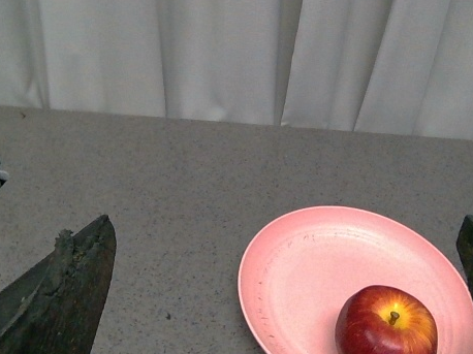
[request] Which way should the apple be pushed to move it toward the nearest side edge of the photo, left or right?
[reply] right
[request] After turning this image 90 degrees to the left, is the apple in the bottom or top half?
[reply] top
